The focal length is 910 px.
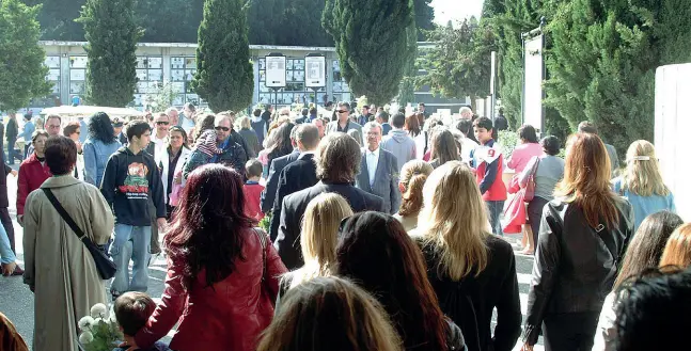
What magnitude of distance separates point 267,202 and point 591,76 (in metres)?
7.29

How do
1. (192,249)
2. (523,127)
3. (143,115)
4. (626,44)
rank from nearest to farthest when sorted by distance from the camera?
(192,249), (523,127), (626,44), (143,115)

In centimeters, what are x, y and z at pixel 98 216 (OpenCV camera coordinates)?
(-174, 29, 643)

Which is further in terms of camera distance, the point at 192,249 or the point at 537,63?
the point at 537,63

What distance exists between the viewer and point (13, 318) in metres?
8.46

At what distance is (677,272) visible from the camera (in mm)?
1889

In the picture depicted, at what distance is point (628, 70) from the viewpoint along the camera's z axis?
12844 millimetres

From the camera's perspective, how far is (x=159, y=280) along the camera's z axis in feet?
33.7

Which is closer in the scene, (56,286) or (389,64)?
(56,286)

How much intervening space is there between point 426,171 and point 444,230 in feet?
5.19

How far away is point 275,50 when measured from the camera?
5788 cm

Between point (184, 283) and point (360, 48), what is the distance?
35312 mm

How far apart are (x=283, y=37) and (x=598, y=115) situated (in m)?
54.3

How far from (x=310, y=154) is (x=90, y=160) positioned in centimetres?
344

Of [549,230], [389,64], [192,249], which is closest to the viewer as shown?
[192,249]

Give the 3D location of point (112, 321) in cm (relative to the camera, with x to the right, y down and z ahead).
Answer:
(-117, 74, 459)

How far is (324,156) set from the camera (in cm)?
609

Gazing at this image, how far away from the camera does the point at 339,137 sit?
6.14 meters

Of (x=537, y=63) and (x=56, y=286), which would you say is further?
(x=537, y=63)

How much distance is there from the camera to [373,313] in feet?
7.30

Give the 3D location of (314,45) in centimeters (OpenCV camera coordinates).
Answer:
(-226, -953, 6650)

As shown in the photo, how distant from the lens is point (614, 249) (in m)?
5.05

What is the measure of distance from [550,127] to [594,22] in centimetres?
416
